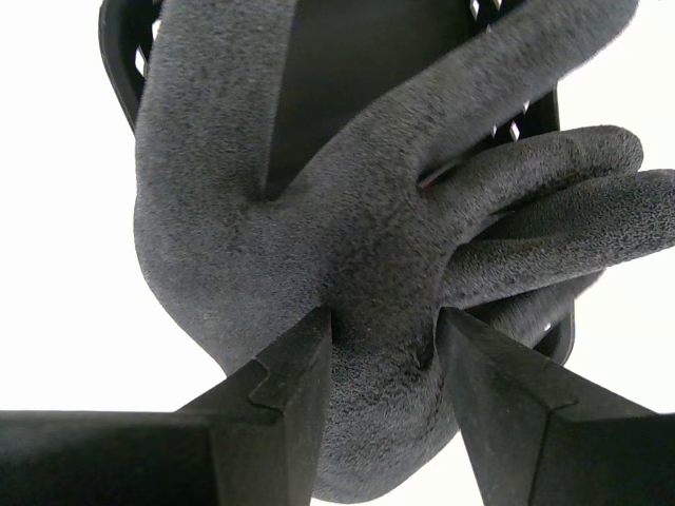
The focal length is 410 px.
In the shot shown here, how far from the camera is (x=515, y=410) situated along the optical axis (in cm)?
6.6

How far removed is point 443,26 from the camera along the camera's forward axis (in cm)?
17.1

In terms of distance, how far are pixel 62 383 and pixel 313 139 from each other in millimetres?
208

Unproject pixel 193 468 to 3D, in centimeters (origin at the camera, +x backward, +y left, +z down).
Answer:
(-3.4, 1.2, 1.8)

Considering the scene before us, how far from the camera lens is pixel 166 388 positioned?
9.41 inches

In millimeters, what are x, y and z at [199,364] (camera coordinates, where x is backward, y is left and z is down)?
(-231, 79, 62)

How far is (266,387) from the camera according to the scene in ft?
0.202

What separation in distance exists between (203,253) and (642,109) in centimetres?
19.9

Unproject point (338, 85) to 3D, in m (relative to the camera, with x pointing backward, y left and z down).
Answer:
(-0.179, 0.001, -0.074)

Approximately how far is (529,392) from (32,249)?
0.245 m

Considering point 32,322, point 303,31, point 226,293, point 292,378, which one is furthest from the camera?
point 32,322

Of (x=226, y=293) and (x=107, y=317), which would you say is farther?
(x=107, y=317)

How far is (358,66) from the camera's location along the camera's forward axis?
0.177 meters

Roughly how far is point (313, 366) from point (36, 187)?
0.204m

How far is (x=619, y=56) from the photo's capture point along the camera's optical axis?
0.177 metres

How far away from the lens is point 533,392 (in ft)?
0.203

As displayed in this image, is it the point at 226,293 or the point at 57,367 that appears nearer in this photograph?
the point at 226,293

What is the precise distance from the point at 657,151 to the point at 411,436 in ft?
0.579

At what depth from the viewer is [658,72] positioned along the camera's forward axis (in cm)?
18.3

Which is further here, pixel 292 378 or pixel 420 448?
pixel 420 448

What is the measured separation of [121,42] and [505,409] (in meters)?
0.142

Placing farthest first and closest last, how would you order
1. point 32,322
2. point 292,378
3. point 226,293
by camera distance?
1. point 32,322
2. point 226,293
3. point 292,378

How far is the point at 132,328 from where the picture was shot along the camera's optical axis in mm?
228
